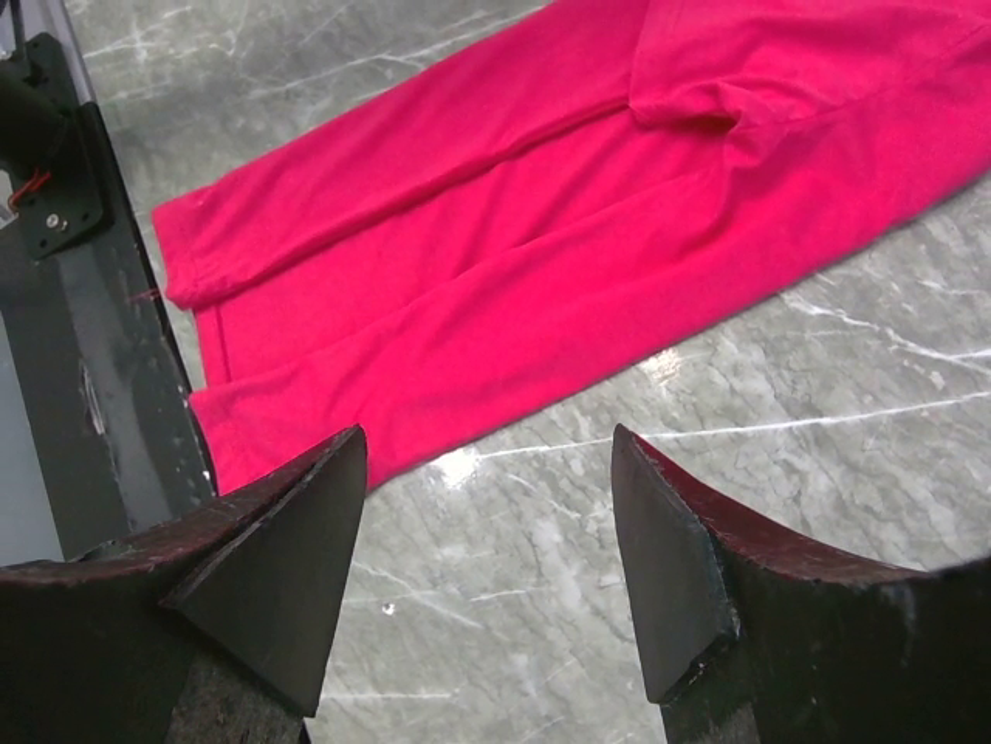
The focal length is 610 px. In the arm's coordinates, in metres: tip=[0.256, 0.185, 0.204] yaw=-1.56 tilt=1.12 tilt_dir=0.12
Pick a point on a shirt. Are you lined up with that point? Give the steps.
Shirt: at (511, 233)
Going straight down, the gripper lands at: (583, 482)
Gap right in the image ≈ -0.037 m
Gap up in the image ≈ 0.146 m
Image right, in the arm's axes = (cos(yaw), sin(yaw)) = (cos(-1.56), sin(-1.56)) = (0.011, -1.000)
Image up, in the arm's axes = (-sin(yaw), cos(yaw)) = (1.000, 0.011)
Move = gap right × image right + gap up × image up = -0.037 × (0.011, -1.000) + 0.146 × (1.000, 0.011) = (0.146, 0.039) m
Goal = tip + move = (0.256, 0.185) + (0.146, 0.039) = (0.402, 0.224) m
Length of the move = √(0.146² + 0.039²) = 0.151 m
Lined up (within 0.02 m)? 0.151 ≥ 0.02, so no
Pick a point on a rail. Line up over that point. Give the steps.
Rail: at (137, 357)
Going straight down, the gripper lands at: (583, 482)
Gap right in the image ≈ -0.306 m
Gap up in the image ≈ 0.087 m
Image right, in the arm's axes = (cos(yaw), sin(yaw)) = (cos(-1.56), sin(-1.56)) = (0.011, -1.000)
Image up, in the arm's axes = (-sin(yaw), cos(yaw)) = (1.000, 0.011)
Move = gap right × image right + gap up × image up = -0.306 × (0.011, -1.000) + 0.087 × (1.000, 0.011) = (0.084, 0.307) m
Goal = tip + move = (0.256, 0.185) + (0.084, 0.307) = (0.340, 0.492) m
Length of the move = √(0.084² + 0.307²) = 0.318 m
Lined up before moving (within 0.02 m)? 0.318 ≥ 0.02, so no
